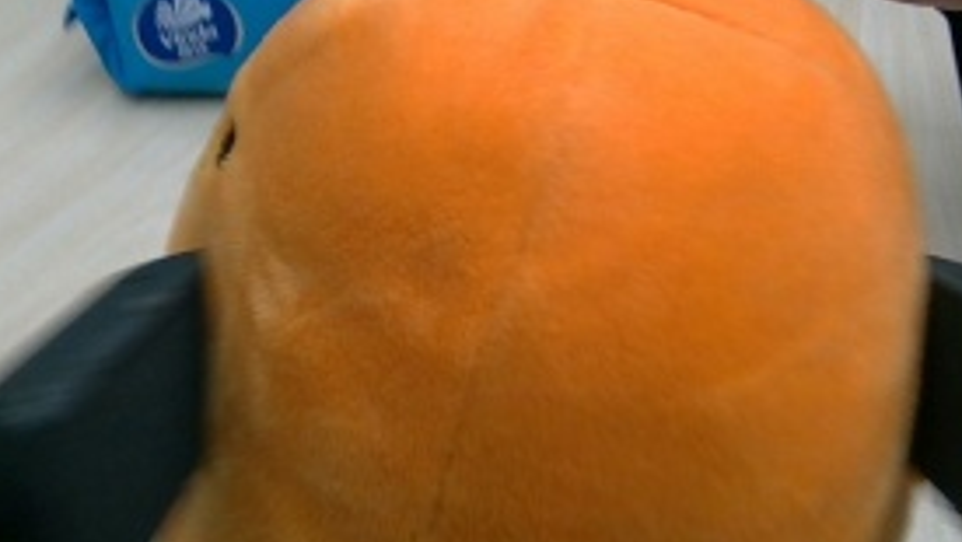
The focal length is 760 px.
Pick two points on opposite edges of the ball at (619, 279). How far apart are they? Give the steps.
Physical size ≈ 7.5 cm
Endpoints: (211, 279), (925, 279)
Size in pixels = 925 - 211 = 714 px
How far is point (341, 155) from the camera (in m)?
0.072
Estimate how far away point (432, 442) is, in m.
0.067
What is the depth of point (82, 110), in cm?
27.1
